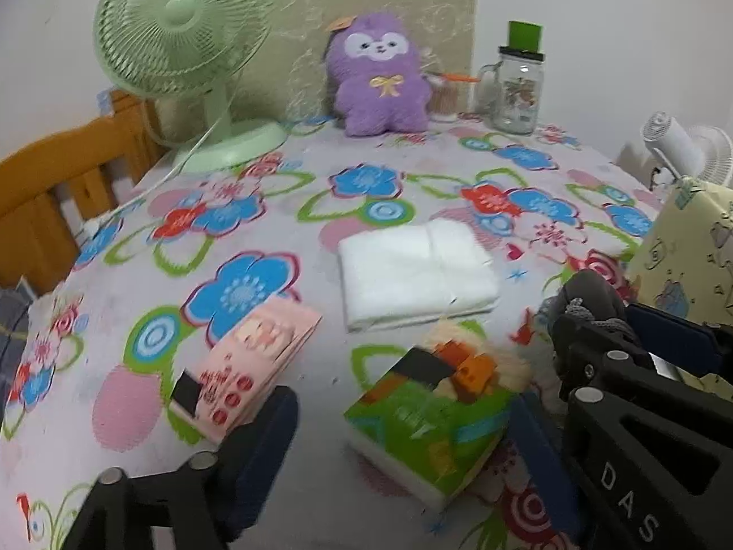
depth from camera for the counter near <296, 369>
(in cm) Digits only.
Answer: 17.2
depth of the green tissue pack near <432, 417>
(in cm) Digits only.
Answer: 12.9
Can the hand, opened 6 cm, get around the folded white cloth near <415, 273>?
Answer: no
depth from camera for the folded white cloth near <415, 273>
(in cm) Digits only.
Answer: 19.4
